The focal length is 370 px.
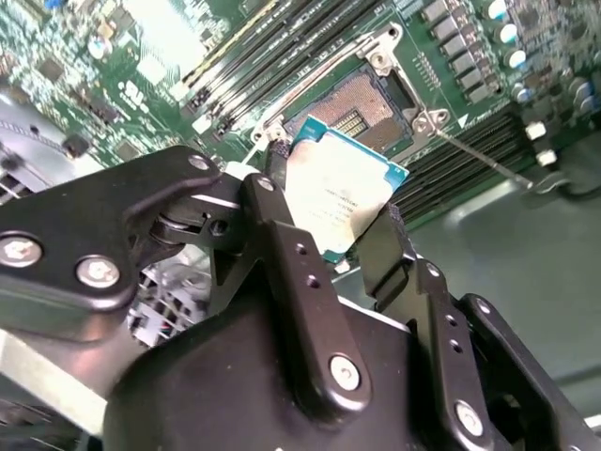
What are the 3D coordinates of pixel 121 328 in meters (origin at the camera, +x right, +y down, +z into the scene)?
(-0.031, 0.019, 0.065)

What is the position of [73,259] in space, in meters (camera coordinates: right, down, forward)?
(-0.037, 0.006, 0.061)

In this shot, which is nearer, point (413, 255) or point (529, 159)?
point (413, 255)

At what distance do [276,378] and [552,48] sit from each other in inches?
8.81

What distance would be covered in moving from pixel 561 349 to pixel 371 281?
9.6 cm

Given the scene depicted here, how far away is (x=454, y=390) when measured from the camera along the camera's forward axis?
0.241 feet

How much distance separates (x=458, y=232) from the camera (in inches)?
9.50

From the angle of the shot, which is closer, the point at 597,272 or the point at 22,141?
the point at 597,272

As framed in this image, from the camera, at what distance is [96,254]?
0.06m

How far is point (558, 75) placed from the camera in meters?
0.20

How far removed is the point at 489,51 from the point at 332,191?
0.423 feet

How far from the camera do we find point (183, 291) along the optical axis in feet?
1.09

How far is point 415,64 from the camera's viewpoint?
20.0 centimetres

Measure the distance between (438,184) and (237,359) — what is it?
8.24 inches

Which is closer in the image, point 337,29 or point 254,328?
point 254,328

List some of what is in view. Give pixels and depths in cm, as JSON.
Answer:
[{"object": "cpu", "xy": [352, 183], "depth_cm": 14.5}, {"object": "thin metal lever", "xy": [500, 168], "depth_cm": 22.8}]

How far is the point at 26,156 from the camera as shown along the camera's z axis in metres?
0.26

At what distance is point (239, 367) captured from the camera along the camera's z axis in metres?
0.06
